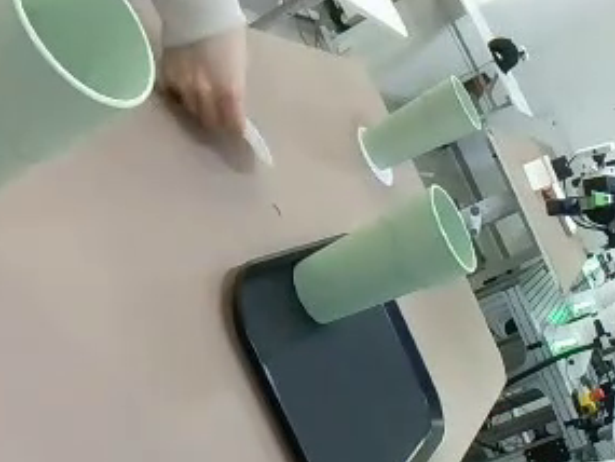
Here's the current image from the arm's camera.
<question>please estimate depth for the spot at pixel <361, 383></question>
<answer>77.5 centimetres</answer>
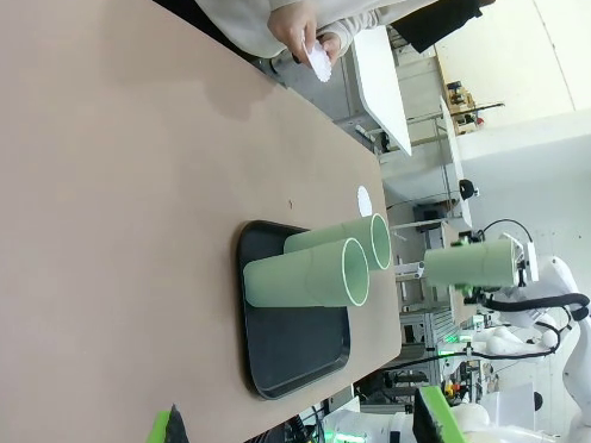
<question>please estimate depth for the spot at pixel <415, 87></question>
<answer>448.8 centimetres</answer>
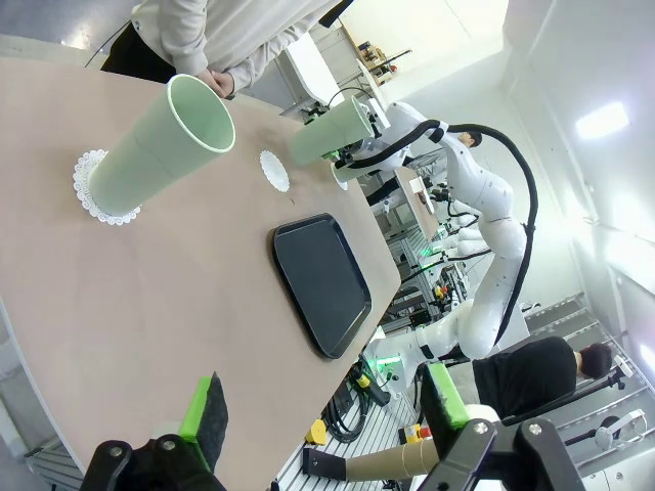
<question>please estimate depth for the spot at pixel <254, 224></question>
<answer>61.4 centimetres</answer>
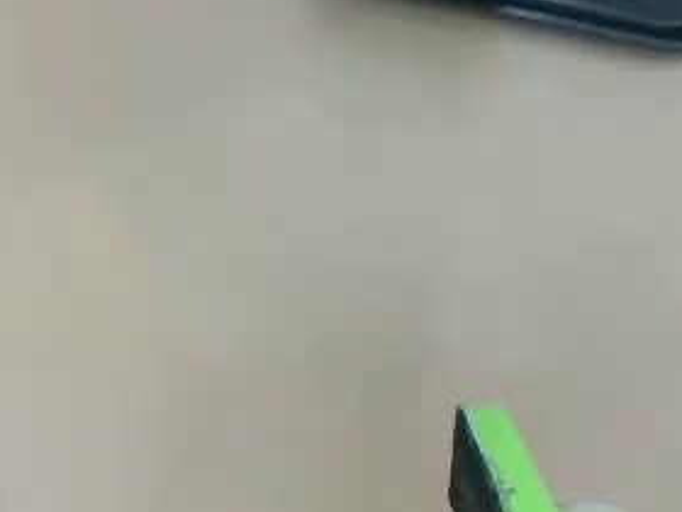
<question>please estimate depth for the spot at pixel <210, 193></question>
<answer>39.7 centimetres</answer>
